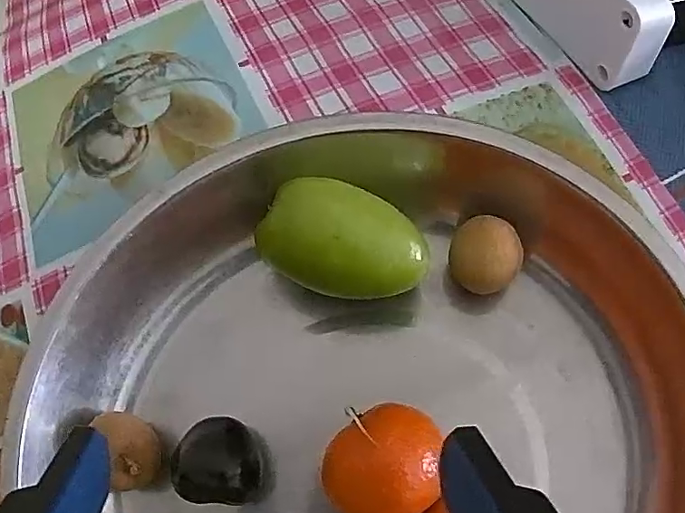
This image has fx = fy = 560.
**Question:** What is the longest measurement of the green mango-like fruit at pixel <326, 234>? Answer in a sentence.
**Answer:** That's around 5.2 centimeters.

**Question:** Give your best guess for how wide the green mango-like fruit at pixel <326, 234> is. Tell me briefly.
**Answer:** About 3.5 centimeters across.

